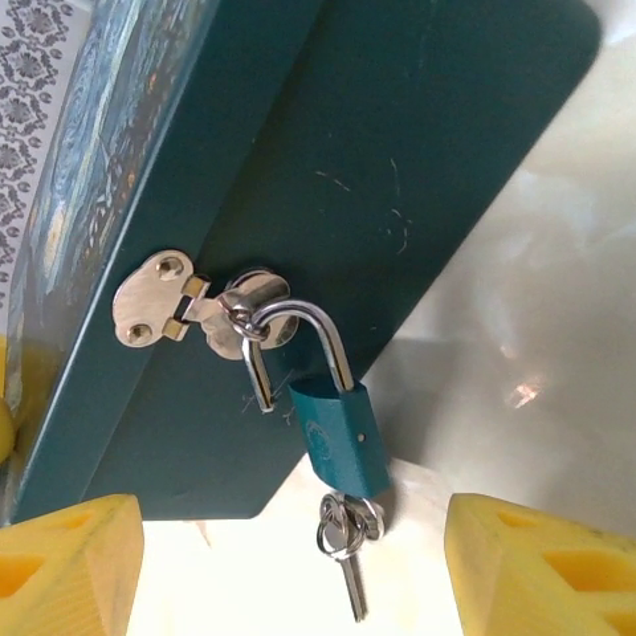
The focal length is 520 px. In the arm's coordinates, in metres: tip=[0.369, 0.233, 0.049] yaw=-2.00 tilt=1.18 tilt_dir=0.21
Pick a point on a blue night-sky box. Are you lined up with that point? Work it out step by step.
Blue night-sky box: pixel (305, 159)
Spot straight below the gripper: (437, 522)
Gap right in the image: about 0.021 m, after correcting for the viewing angle (in raw pixels, the point is left of the landing spot)
Gap up in the image: about 0.060 m
Image right, in the arm's axes = (cos(yaw), sin(yaw)) = (cos(-2.00), sin(-2.00)) = (-0.416, -0.909)
Image up, in the arm's axes = (-sin(yaw), cos(yaw)) = (0.909, -0.416)
Move = gap right * image right + gap up * image up = 0.021 * (-0.416, -0.909) + 0.060 * (0.909, -0.416) = (0.046, -0.044) m
Target = tip + move = (0.369, 0.233) + (0.046, -0.044) = (0.415, 0.189) m
Distance to move = sqrt(0.046^2 + (-0.044)^2) = 0.064 m
Lined up (within 0.02 m)? 0.064 >= 0.02, so no
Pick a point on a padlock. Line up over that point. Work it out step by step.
Padlock: pixel (334, 427)
Spot straight below the gripper: (437, 522)
Gap right in the image: about -0.007 m
Gap up in the image: about 0.019 m
Image right, in the arm's axes = (cos(yaw), sin(yaw)) = (cos(-2.00), sin(-2.00)) = (-0.416, -0.909)
Image up, in the arm's axes = (-sin(yaw), cos(yaw)) = (0.909, -0.416)
Move = gap right * image right + gap up * image up = -0.007 * (-0.416, -0.909) + 0.019 * (0.909, -0.416) = (0.020, -0.002) m
Target = tip + move = (0.369, 0.233) + (0.020, -0.002) = (0.389, 0.231) m
Distance to move = sqrt(0.020^2 + (-0.002)^2) = 0.02010 m
Lined up before the move (within 0.02 m)? 0.02010 >= 0.02, so no
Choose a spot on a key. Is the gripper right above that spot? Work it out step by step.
Key: pixel (347, 541)
Spot straight below the gripper: (437, 522)
Gap right in the image: about -0.023 m
Gap up in the image: about -0.004 m
Image right, in the arm's axes = (cos(yaw), sin(yaw)) = (cos(-2.00), sin(-2.00)) = (-0.416, -0.909)
Image up, in the arm's axes = (-sin(yaw), cos(yaw)) = (0.909, -0.416)
Move = gap right * image right + gap up * image up = -0.023 * (-0.416, -0.909) + (-0.004) * (0.909, -0.416) = (0.006, 0.023) m
Target = tip + move = (0.369, 0.233) + (0.006, 0.023) = (0.375, 0.256) m
Distance to move = sqrt(0.006^2 + 0.023^2) = 0.024 m
Lined up (within 0.02 m)? 0.024 >= 0.02, so no
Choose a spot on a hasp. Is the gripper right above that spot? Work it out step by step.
Hasp: pixel (175, 308)
Spot straight below the gripper: (437, 522)
Gap right in the image: about -0.006 m
Gap up in the image: about 0.038 m
Image right, in the arm's axes = (cos(yaw), sin(yaw)) = (cos(-2.00), sin(-2.00)) = (-0.416, -0.909)
Image up, in the arm's axes = (-sin(yaw), cos(yaw)) = (0.909, -0.416)
Move = gap right * image right + gap up * image up = -0.006 * (-0.416, -0.909) + 0.038 * (0.909, -0.416) = (0.037, -0.010) m
Target = tip + move = (0.369, 0.233) + (0.037, -0.010) = (0.406, 0.223) m
Distance to move = sqrt(0.037^2 + (-0.010)^2) = 0.038 m
Lined up (within 0.02 m)? 0.038 >= 0.02, so no
